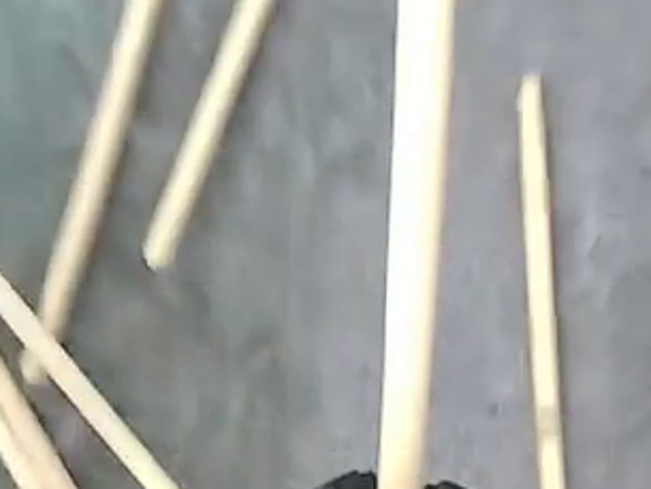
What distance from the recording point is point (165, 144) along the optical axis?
233 mm

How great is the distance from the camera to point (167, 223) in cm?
23.1

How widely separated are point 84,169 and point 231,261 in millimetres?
38

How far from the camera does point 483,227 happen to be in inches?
8.93

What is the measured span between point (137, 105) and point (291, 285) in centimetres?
5.3

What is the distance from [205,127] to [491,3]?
72 mm

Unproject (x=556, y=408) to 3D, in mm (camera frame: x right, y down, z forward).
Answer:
(55, 39, 223)

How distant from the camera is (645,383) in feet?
0.730

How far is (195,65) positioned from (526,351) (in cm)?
10.1

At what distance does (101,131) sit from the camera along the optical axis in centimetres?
23.3

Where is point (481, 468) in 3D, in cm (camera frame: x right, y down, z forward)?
(3.7, 5.4, 22.5)

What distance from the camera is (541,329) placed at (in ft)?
0.734

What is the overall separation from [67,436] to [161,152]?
70 millimetres

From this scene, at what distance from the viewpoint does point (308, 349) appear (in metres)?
0.230

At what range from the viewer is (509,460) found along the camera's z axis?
225 mm

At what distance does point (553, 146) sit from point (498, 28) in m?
0.030

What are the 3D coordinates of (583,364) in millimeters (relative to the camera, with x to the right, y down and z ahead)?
(62, 28, 224)

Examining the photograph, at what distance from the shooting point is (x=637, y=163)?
0.224 meters
